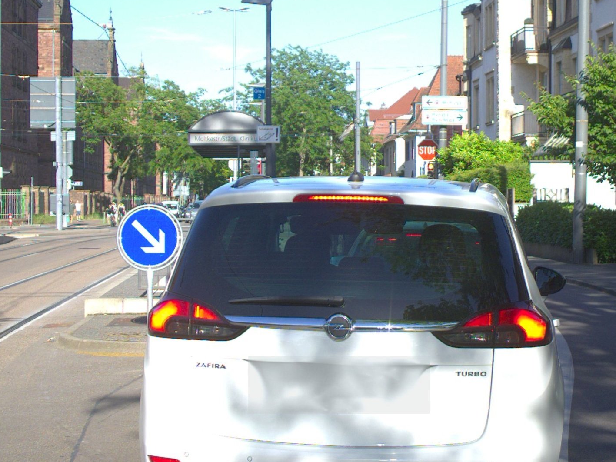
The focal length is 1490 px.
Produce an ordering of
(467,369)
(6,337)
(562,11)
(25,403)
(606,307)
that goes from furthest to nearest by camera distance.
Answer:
(562,11)
(606,307)
(6,337)
(25,403)
(467,369)

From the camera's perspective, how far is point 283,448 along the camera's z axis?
19.2 ft

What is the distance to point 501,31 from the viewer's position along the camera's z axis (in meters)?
70.1

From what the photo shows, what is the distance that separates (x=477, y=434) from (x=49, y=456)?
12.4 feet

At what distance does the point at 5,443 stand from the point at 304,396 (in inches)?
159

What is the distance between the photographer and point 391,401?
5.85 metres

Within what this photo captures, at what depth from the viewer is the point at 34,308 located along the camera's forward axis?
2067 centimetres

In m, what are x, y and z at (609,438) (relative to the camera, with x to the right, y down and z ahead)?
(2.04, 1.39, 10.04)

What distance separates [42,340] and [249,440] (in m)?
10.5

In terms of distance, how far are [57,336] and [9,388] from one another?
425 centimetres

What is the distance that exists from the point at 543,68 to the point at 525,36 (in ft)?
5.39

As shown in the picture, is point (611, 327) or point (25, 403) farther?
point (611, 327)

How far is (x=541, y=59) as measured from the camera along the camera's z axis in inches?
2495

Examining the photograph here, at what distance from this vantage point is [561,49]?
6325 cm

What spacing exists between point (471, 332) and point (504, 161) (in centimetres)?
4473

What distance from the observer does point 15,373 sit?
1304 cm

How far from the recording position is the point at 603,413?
36.8 feet

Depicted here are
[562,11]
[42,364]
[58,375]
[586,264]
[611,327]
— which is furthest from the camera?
[562,11]

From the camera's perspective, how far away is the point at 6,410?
426 inches

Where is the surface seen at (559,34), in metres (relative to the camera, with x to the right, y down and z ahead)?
(10.83, -8.38, 63.90)

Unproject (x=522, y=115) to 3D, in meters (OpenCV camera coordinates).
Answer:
(9.64, -5.15, 66.69)

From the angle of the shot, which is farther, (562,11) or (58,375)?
(562,11)

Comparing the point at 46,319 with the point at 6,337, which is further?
the point at 46,319
